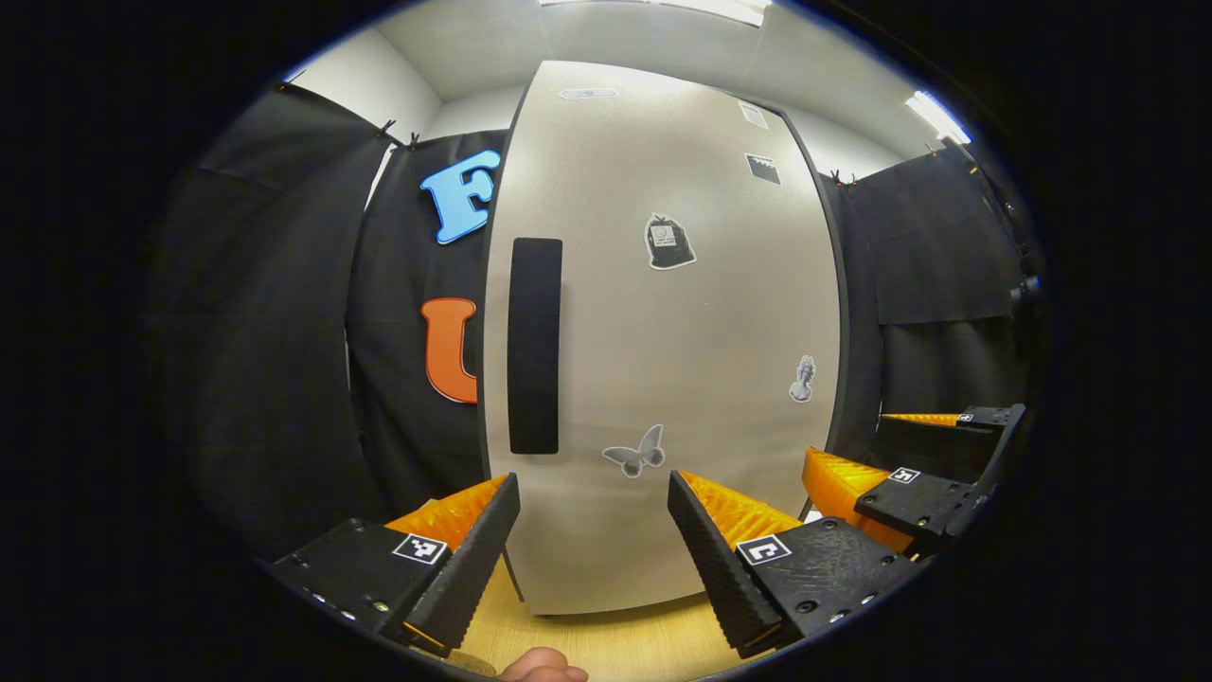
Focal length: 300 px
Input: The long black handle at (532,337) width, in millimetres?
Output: 38
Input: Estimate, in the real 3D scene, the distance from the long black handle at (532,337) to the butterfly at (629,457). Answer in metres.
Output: 0.140
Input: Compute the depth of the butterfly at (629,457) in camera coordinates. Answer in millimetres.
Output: 242
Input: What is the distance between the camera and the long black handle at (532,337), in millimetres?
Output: 221
